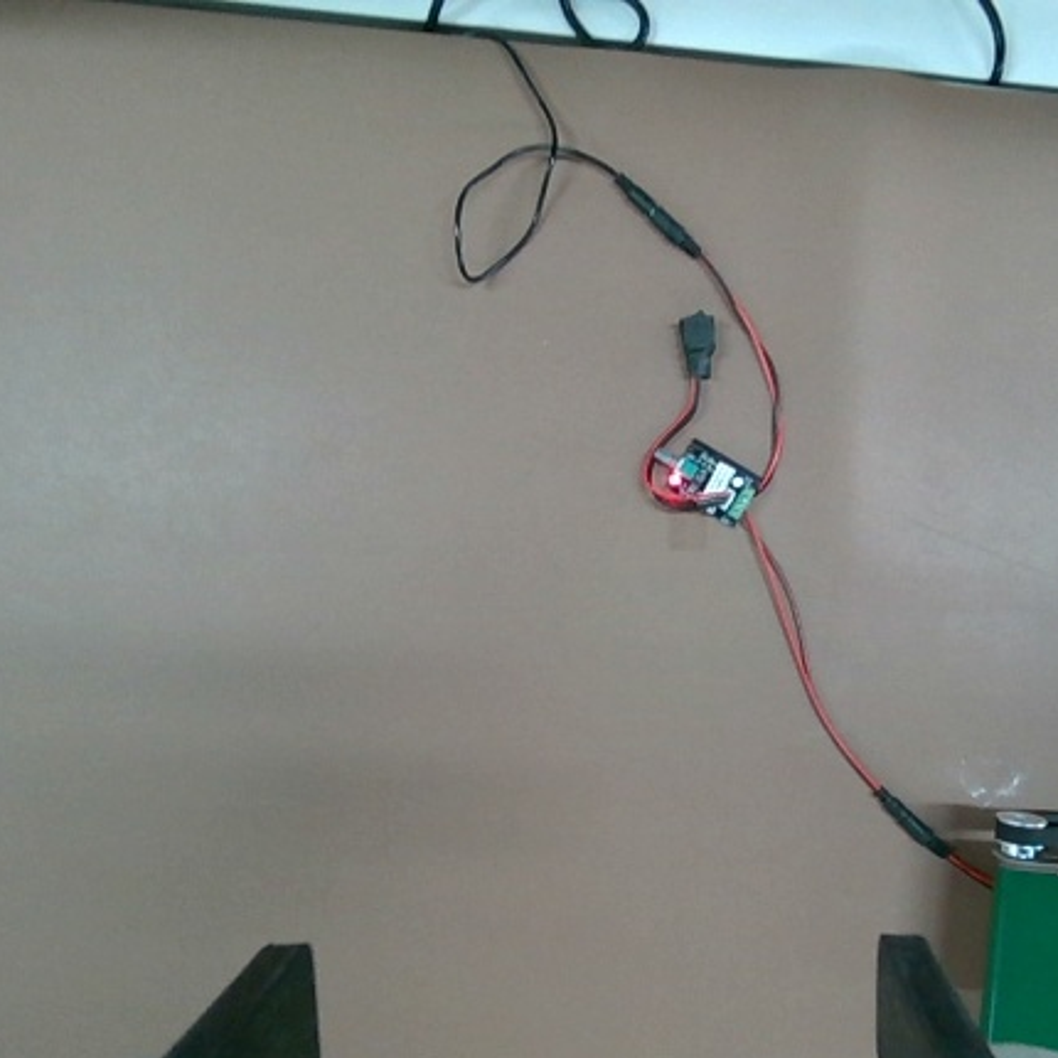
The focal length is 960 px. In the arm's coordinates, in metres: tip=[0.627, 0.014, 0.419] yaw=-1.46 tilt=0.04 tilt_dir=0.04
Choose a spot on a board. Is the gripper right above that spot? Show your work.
Board: pixel (709, 481)
Spot straight below the gripper: (645, 667)
Offset right in the image ≈ 0.042 m
Offset up in the image ≈ 0.112 m
Image right, in the arm's axes = (cos(yaw), sin(yaw)) = (cos(-1.46), sin(-1.46)) = (0.111, -0.994)
Image up, in the arm's axes = (-sin(yaw), cos(yaw)) = (0.994, 0.111)
Move = offset right × image right + offset up × image up = 0.042 × (0.111, -0.994) + 0.112 × (0.994, 0.111) = (0.116, -0.029) m
New position = tip + move = (0.627, 0.014) + (0.116, -0.029) = (0.743, -0.015) m
Distance to move = √(0.116² + (-0.029)²) = 0.120 m
Lined up (within 0.02 m)? 0.120 ≥ 0.02, so no
